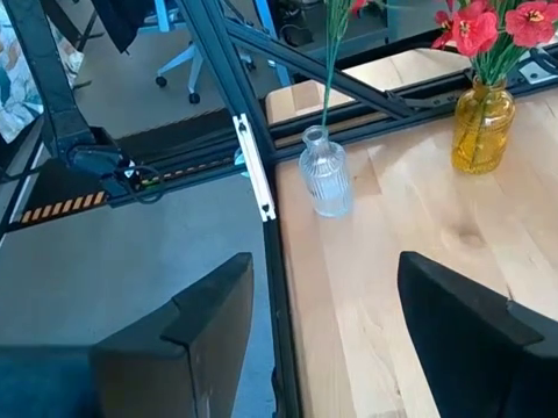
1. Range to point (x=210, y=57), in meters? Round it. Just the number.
0.46
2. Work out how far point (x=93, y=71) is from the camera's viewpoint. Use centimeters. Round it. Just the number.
284
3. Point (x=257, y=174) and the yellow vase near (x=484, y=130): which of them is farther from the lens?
point (x=257, y=174)
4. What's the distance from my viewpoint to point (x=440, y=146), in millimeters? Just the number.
535
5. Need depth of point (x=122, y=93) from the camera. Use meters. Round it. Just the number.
2.50
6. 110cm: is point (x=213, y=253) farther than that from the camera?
yes
